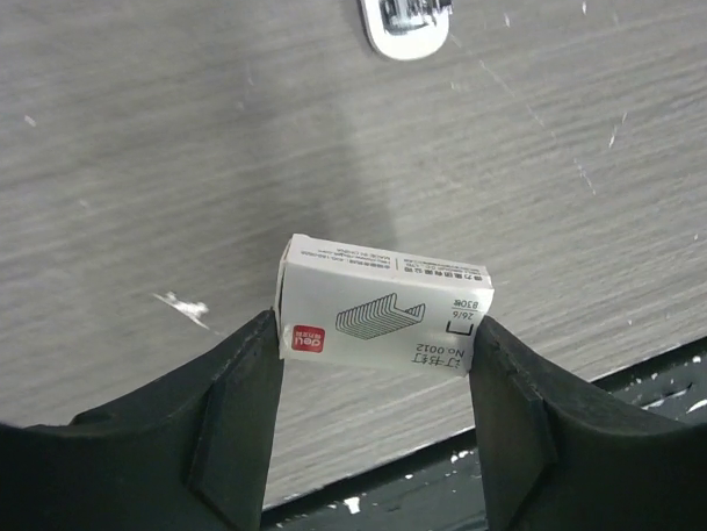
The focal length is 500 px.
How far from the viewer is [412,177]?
0.656 feet

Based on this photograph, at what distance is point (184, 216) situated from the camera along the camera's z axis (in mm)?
187

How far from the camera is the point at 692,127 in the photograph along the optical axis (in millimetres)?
220

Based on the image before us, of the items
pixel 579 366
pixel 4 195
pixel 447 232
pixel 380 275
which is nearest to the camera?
pixel 380 275

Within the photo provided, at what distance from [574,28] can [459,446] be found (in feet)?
0.633

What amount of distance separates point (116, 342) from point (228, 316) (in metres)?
0.042

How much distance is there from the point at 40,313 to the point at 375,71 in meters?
0.150

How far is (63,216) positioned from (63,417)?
78mm

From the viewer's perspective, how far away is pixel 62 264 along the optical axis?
183 millimetres

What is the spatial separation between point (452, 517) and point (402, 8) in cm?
23.1

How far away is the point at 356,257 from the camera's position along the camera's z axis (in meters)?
0.133

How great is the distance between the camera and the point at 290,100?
0.602 feet

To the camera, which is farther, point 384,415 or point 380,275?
point 384,415

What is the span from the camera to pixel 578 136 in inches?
8.26

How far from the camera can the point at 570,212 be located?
0.717 feet

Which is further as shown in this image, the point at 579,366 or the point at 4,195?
the point at 579,366

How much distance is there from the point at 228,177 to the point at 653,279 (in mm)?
203

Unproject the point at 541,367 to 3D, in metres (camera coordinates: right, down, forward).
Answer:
(0.038, 0.020, 0.098)

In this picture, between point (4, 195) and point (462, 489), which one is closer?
point (4, 195)

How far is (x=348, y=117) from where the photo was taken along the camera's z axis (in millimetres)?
189

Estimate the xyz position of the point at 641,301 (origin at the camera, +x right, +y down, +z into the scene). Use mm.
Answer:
(143, 18, 239)

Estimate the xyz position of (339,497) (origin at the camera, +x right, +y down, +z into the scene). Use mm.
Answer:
(-6, 108, 234)

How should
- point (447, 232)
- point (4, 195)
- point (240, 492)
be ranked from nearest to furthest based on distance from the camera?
point (240, 492) → point (4, 195) → point (447, 232)
